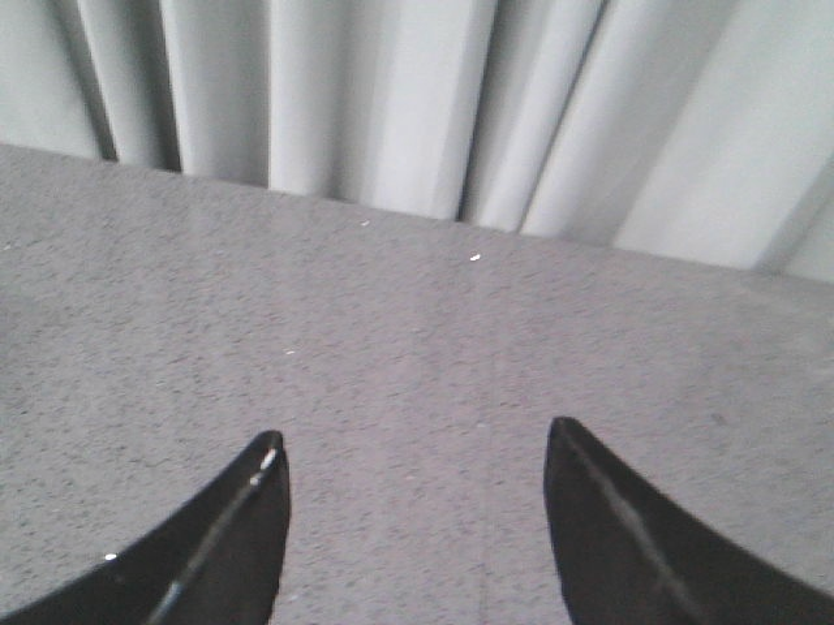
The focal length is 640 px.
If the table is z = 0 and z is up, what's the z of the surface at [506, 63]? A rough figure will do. Its height is 15 cm.
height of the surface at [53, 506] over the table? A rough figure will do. Its height is 0 cm.
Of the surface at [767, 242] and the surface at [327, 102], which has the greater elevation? The surface at [327, 102] is higher.
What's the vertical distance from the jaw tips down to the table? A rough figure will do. The tips are 26 cm up.
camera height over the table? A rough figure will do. It's 36 cm up.
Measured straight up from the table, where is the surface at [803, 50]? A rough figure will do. It's 20 cm up.
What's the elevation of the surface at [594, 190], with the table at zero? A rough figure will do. It's 5 cm up.
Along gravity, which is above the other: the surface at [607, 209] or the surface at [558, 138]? It's the surface at [558, 138].
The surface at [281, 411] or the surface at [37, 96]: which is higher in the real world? It's the surface at [37, 96].
